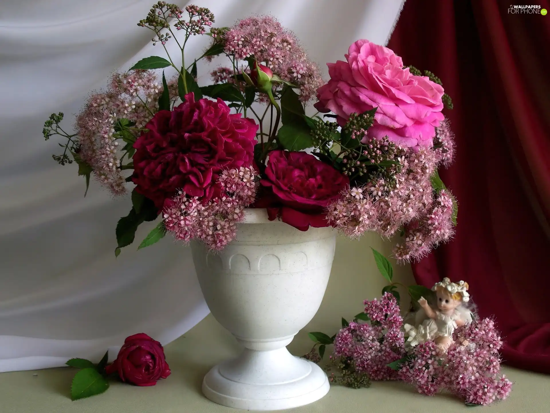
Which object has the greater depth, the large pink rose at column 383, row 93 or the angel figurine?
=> Farther: the angel figurine
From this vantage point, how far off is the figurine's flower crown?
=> Estimated at 679 millimeters.
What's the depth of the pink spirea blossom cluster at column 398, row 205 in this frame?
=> Depth: 574 millimeters.
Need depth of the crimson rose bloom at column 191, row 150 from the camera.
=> I'd estimate 558 millimeters.
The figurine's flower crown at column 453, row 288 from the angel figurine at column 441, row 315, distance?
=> It's about 27 millimeters.
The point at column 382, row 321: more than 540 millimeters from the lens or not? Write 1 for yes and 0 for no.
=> 1
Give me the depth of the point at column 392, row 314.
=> About 680 millimeters.
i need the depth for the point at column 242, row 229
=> It's 610 millimeters away.
